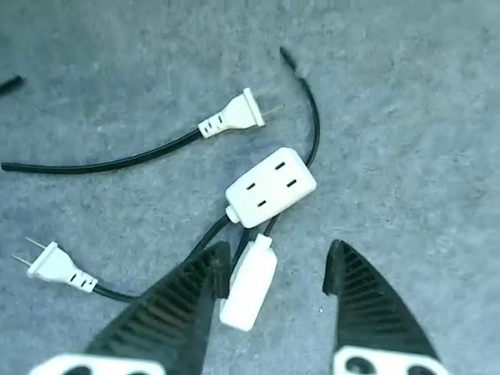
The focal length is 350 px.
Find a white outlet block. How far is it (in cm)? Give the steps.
Position in the image: (271, 188)
Endpoints: (233, 211), (304, 164)
Size in pixels = √((304 - 233)² + (211 - 164)²) = 85 px
True size ≈ 5.1 cm
Distance = focal length · true size / size in pixels = 350 · 5.1 / 85 = 21.0 cm
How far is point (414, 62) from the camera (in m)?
0.213
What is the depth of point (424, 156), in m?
0.224
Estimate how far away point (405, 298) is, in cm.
24.5
